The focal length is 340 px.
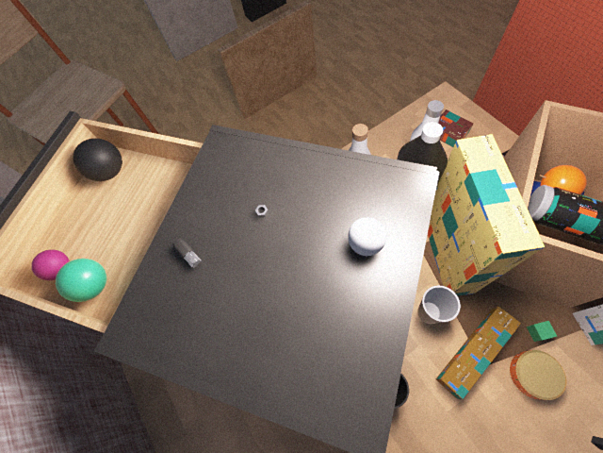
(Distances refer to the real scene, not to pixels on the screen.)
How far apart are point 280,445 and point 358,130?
631 mm

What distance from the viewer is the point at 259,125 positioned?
1.994m

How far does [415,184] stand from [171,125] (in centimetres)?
201.2

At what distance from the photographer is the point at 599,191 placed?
2.358ft

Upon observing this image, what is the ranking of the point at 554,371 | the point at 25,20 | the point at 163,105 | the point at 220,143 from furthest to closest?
the point at 163,105 > the point at 25,20 > the point at 554,371 > the point at 220,143

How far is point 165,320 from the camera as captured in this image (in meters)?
0.357

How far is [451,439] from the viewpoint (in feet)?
2.052

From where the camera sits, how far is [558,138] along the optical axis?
2.282 feet

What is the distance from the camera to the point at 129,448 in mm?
609

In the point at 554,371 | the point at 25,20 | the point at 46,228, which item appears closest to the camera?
the point at 46,228

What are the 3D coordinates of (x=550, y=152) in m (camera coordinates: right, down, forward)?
(0.544, -0.162, 0.733)

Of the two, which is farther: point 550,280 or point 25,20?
point 25,20

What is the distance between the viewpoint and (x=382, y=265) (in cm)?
35.6

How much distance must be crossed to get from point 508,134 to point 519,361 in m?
0.574

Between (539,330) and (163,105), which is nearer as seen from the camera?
(539,330)

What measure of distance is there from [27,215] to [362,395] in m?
0.511

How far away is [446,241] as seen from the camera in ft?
2.236

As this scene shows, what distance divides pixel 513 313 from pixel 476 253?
251 millimetres

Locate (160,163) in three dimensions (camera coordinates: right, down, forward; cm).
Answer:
(-22.9, -10.2, 54.5)

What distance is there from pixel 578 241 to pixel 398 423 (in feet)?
1.797

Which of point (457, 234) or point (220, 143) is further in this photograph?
point (457, 234)

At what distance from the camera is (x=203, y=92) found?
2160 millimetres

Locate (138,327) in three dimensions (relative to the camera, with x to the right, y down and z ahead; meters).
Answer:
(-0.174, 0.108, 0.357)
